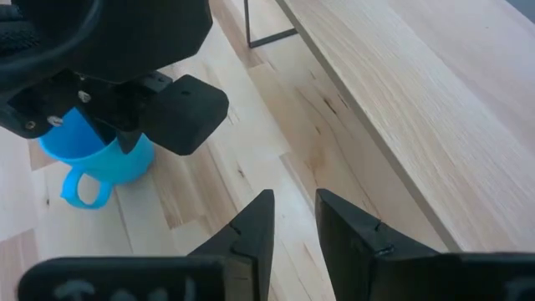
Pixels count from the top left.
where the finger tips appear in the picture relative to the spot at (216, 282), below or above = above
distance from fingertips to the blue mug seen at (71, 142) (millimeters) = 266
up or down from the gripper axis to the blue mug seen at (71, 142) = down
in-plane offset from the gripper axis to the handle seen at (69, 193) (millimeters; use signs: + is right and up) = -193, -67
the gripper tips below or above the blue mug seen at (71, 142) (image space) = below
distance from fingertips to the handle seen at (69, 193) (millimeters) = 238
